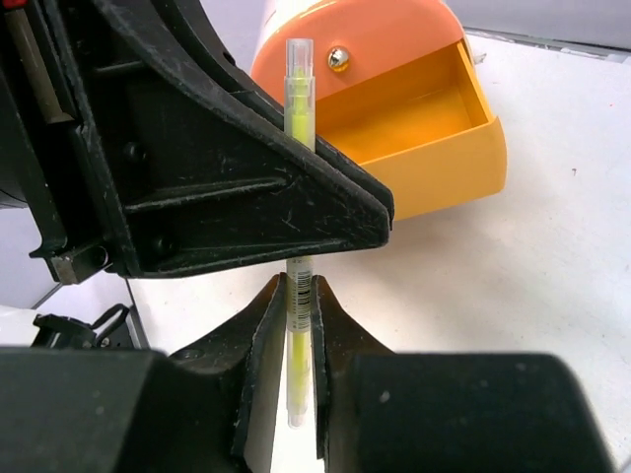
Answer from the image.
(1) For this image, determine the depth of the brass knob. A rough figure will do. Use a full sentence. (Use 'n/a' if it's out of view.)
Solution: The brass knob lies at roughly 34 centimetres from the camera.
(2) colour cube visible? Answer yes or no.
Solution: no
(3) Where in the image do you see the slim yellow pen, and how far from the camera (in cm)? (Use 'n/a' if it's out of view.)
Solution: (299, 98), 12 centimetres
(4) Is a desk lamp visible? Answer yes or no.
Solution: no
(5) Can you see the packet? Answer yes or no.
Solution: no
